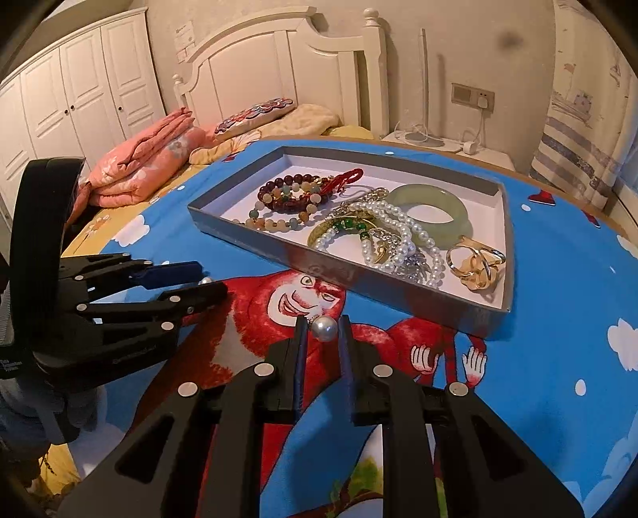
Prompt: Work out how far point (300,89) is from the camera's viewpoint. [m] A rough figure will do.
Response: 0.96 m.

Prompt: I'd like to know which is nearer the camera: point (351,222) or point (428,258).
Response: Point (428,258).

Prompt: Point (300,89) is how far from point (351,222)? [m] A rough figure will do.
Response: 1.10 m.

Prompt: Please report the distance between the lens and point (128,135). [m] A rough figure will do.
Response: 1.39 m.

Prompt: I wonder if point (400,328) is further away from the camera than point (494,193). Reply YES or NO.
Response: NO.

